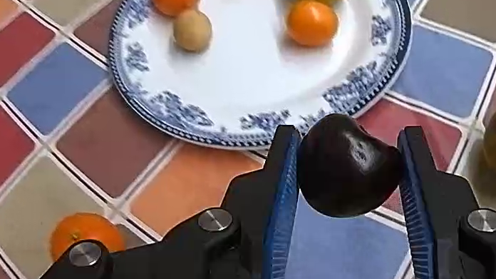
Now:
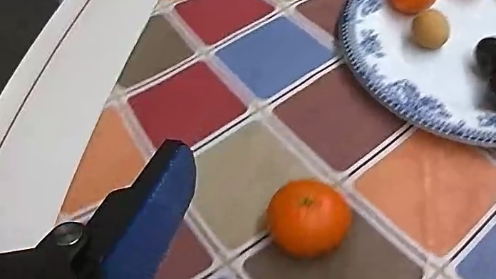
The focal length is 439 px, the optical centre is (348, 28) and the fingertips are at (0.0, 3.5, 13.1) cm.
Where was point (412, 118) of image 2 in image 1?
[174, 131]
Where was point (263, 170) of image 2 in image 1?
[51, 207]
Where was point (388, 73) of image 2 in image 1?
[150, 87]
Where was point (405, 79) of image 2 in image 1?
[166, 91]
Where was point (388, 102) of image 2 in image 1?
[152, 118]
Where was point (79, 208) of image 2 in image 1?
out of view
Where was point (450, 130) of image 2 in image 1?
[211, 138]
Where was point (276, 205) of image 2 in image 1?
[54, 242]
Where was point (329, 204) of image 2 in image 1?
[99, 234]
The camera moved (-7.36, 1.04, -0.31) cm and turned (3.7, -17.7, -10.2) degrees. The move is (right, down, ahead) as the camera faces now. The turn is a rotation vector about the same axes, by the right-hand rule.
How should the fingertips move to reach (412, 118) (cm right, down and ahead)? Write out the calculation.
Same point in image 1: (174, 131)
Lens distortion: too large to triangulate
Depth ~ 25.3 cm
Right of the camera ~ 3.8 cm
Down from the camera ~ 5.3 cm
Offset = (right, down, depth) - fingertips = (3.8, 5.3, 25.3) - (0.0, 3.5, 13.1) = (3.8, 1.8, 12.2) cm
Would the fingertips close on that exact spot? no
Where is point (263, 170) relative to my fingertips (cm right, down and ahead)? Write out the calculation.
Same point in image 1: (51, 207)
Lens distortion: too large to triangulate
Depth ~ 24.3 cm
Right of the camera ~ -4.9 cm
Down from the camera ~ 8.2 cm
Offset = (right, down, depth) - fingertips = (-4.9, 8.2, 24.3) - (0.0, 3.5, 13.1) = (-4.9, 4.7, 11.2) cm
Would the fingertips close on that exact spot? no
